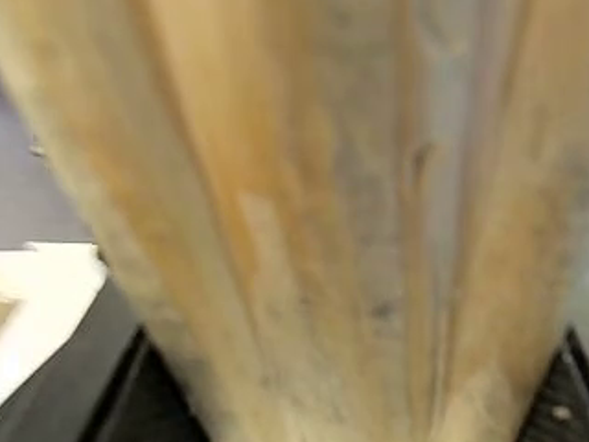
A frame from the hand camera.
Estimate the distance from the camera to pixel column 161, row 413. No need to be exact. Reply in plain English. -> As far as I can tell, pixel column 161, row 413 is 3in from the camera.
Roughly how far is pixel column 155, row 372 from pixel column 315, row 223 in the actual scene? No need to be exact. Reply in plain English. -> Taking depth into account, pixel column 155, row 372 and pixel column 315, row 223 are 1in apart.
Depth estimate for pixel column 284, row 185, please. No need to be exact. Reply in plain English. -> In camera coordinates, pixel column 284, row 185 has a depth of 2in.
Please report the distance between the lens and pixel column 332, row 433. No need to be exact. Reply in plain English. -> The z-distance from the camera to pixel column 332, row 433 is 3in.
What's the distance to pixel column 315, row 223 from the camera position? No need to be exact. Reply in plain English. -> Looking through the camera, pixel column 315, row 223 is about 2in away.
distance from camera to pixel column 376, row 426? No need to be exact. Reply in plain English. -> Pixel column 376, row 426 has a depth from the camera of 3in.
